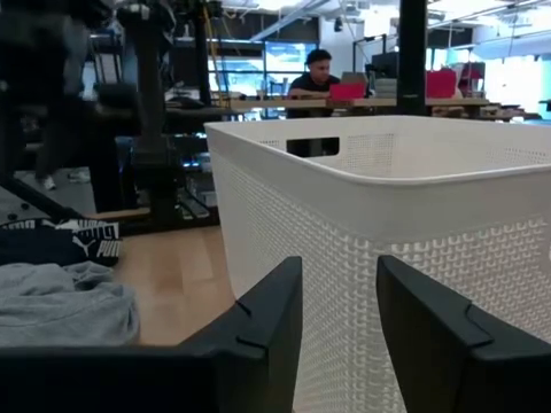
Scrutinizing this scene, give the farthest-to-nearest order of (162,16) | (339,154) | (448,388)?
(162,16) > (339,154) > (448,388)

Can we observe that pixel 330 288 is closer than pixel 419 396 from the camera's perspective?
No

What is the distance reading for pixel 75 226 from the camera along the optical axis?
640 mm

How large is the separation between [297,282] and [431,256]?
0.241ft

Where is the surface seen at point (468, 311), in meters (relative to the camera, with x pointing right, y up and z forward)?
(0.037, -0.020, 0.068)

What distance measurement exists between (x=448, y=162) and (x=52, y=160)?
1.418ft

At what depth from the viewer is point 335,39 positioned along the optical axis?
4849mm

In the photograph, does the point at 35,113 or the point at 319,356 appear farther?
the point at 35,113

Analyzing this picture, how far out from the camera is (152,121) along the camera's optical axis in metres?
0.706

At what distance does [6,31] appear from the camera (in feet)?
1.132

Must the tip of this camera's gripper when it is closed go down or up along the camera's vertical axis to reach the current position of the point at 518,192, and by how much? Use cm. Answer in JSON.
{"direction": "up", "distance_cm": 2.5}

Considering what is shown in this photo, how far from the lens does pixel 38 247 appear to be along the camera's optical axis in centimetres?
58.6

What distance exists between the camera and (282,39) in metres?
4.974

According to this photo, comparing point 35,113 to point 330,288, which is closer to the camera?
point 330,288

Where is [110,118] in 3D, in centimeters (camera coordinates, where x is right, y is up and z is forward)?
(-17.5, 9.4, 41.3)

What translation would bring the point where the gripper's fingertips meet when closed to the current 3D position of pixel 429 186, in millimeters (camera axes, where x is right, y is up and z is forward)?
(34, 26, 16)

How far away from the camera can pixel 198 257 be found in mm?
637

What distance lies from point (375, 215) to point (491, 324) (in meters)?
0.071

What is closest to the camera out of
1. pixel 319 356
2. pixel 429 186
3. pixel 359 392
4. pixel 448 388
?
pixel 448 388

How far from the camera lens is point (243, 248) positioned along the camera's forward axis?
1.058ft

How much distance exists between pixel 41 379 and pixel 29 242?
661 mm

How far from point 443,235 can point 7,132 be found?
15.89 inches

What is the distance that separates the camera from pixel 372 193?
128mm

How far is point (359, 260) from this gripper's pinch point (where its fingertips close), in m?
0.041

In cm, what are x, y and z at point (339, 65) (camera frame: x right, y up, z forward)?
(85.2, 186.4, 490.1)

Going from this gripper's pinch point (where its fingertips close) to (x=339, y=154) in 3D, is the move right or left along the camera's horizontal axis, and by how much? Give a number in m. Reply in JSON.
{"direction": "right", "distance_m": 0.071}

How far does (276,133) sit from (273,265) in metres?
0.261
